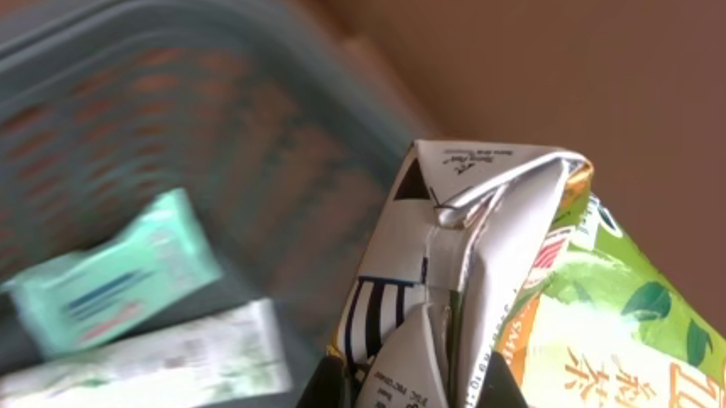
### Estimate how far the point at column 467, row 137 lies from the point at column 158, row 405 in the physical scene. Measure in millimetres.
about 429 millimetres

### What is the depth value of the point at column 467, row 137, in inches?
about 25.7 inches

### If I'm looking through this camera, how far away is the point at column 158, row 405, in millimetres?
about 416 millimetres

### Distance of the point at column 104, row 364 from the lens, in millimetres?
about 403 millimetres

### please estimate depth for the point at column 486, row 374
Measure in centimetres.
about 7.2 centimetres

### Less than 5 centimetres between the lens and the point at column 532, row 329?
no

